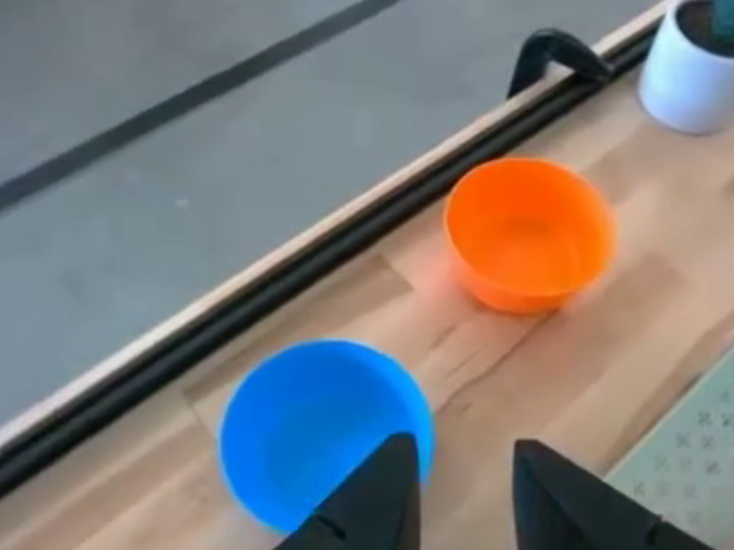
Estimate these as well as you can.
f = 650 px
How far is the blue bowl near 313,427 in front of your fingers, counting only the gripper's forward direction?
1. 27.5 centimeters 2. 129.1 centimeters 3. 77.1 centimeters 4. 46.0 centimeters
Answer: 1. 27.5 centimeters
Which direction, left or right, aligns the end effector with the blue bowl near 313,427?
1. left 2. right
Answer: 1. left
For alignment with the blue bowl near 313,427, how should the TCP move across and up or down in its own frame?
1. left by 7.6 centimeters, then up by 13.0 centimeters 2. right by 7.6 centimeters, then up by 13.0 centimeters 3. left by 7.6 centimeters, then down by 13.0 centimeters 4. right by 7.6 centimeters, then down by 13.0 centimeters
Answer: 3. left by 7.6 centimeters, then down by 13.0 centimeters
